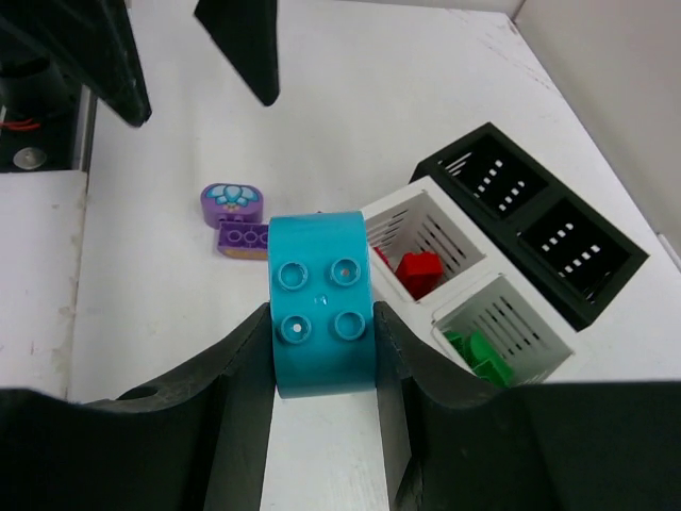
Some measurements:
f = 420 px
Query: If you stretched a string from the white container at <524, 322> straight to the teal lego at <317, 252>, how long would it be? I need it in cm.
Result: Close to 24.6cm.
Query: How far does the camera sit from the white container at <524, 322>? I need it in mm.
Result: The camera is 324mm from the white container at <524, 322>.
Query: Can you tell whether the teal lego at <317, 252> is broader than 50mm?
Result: No.
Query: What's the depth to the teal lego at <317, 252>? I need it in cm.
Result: I'd say 13.5cm.
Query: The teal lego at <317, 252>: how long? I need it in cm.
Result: 5.9cm end to end.
